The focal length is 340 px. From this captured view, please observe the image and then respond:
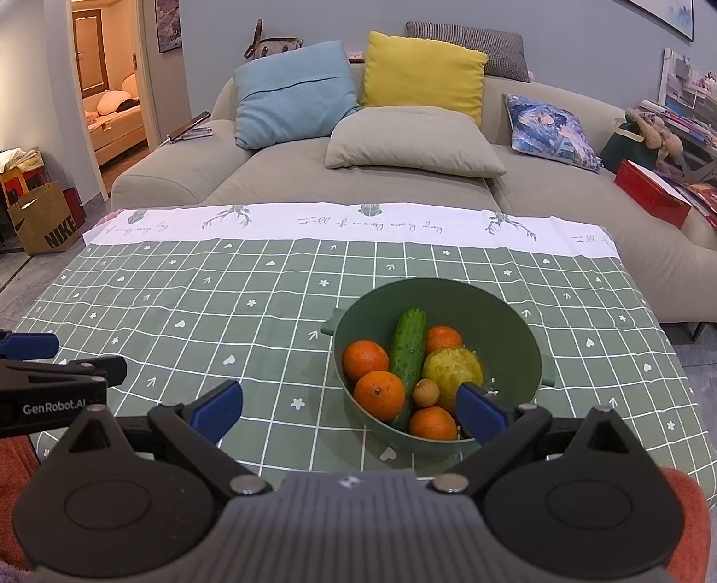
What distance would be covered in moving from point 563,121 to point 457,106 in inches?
15.76

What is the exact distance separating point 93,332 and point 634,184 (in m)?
1.42

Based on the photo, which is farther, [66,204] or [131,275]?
[66,204]

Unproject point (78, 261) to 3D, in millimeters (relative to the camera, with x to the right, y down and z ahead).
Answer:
(-618, -73, 576)

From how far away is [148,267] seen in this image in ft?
1.79

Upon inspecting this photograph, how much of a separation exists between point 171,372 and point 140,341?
8.6 cm

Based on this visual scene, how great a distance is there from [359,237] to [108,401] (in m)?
0.47

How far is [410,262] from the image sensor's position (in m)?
0.54

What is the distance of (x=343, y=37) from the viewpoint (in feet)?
3.88

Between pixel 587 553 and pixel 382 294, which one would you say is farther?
pixel 382 294

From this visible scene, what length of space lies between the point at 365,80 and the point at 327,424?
46.34 inches

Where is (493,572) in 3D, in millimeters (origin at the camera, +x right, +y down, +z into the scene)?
(19, 39, 33)

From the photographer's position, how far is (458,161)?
0.78 m

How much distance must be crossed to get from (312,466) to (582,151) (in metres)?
1.21

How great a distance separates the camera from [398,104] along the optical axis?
1.07 meters

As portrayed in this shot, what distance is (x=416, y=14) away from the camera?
3.598 feet

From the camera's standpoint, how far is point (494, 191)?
32.57 inches

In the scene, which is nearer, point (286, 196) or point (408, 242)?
point (408, 242)

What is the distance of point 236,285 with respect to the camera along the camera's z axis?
0.50 m

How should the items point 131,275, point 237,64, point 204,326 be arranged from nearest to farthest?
point 204,326, point 131,275, point 237,64

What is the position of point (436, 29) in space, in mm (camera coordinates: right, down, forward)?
(321, -1070, 1081)

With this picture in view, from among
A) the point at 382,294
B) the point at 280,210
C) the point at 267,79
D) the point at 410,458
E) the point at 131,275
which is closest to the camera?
the point at 410,458

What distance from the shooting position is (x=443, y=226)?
2.096 feet
